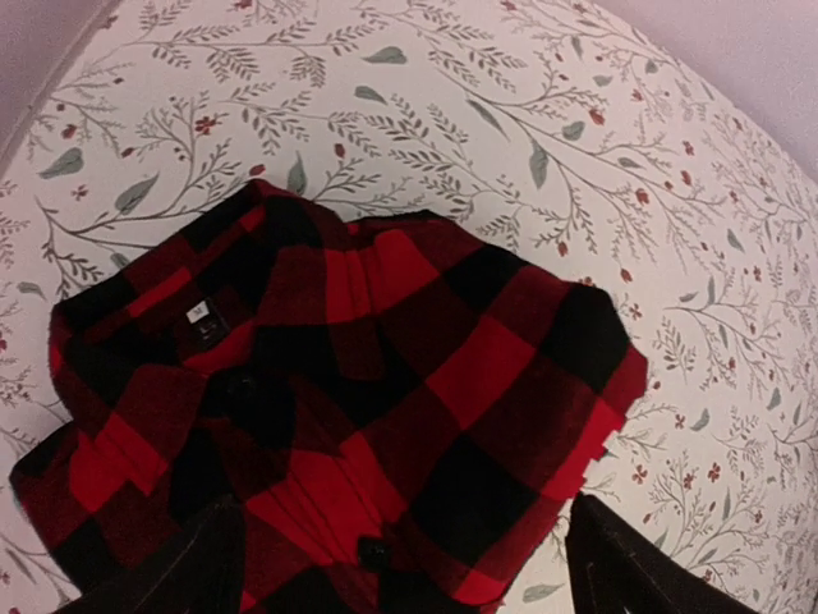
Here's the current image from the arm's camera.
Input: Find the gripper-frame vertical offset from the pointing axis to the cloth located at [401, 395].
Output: 2.5 centimetres down
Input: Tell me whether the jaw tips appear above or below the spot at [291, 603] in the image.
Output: above
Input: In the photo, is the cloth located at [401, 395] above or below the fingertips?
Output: above
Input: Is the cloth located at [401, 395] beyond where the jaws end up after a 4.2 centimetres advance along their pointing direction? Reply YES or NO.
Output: YES
